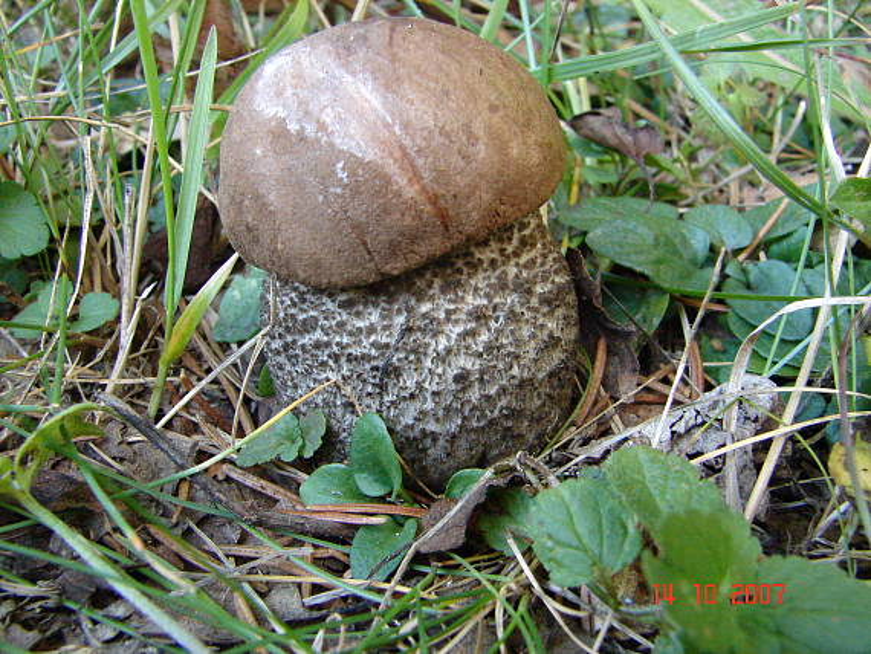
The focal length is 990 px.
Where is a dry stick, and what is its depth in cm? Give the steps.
Location: (815, 336)
Endpoints: (751, 520), (821, 86)
Apparent span = √((821 - 751)² + (520 - 86)²) = 440 px
Physical span ≈ 9.2 cm
Depth = focal length × physical span / apparent span = 990 × 9.2 / 440 = 20.7 cm
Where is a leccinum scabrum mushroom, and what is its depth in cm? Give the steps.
Location: (408, 239)
Endpoints: (339, 28), (482, 463)
Apparent span = √((482 - 339)² + (463 - 28)²) = 458 px
Physical span ≈ 8.8 cm
Depth = focal length × physical span / apparent span = 990 × 8.8 / 458 = 19.0 cm
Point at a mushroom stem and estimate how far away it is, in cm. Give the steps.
Location: (440, 350)
Endpoints: (272, 375), (578, 332)
Apparent span = √((578 - 272)² + (375 - 332)²) = 309 px
Physical span ≈ 6.5 cm
Depth = focal length × physical span / apparent span = 990 × 6.5 / 309 = 20.8 cm
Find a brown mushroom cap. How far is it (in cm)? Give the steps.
Location: (382, 150)
Endpoints: (220, 193), (550, 107)
Apparent span = √((550 - 220)² + (193 - 107)²) = 341 px
Physical span ≈ 6.3 cm
Depth = focal length × physical span / apparent span = 990 × 6.3 / 341 = 18.3 cm
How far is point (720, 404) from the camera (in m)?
0.21
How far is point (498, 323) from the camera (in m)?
0.20
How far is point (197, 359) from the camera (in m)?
0.25
